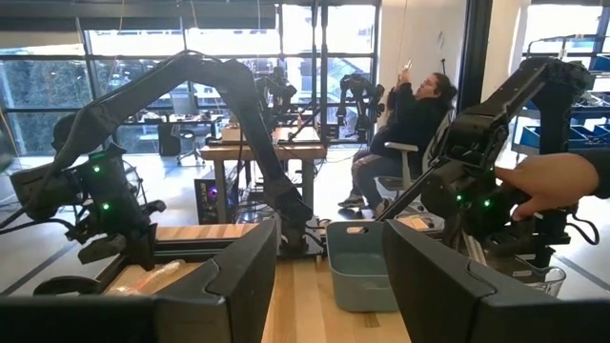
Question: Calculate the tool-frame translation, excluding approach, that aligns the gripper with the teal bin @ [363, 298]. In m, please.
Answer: The in-plane displacement from the gripper axis to the teal bin @ [363, 298] amounts to 0.080 m to the right and 0.304 m down.

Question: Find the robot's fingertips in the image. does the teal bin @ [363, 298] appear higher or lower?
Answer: In the image, the teal bin @ [363, 298] appears lower than the robot's fingertips.

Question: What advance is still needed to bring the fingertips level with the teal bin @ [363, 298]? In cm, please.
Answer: Something like 30.4 cm.

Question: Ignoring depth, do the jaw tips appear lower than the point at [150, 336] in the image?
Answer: No.

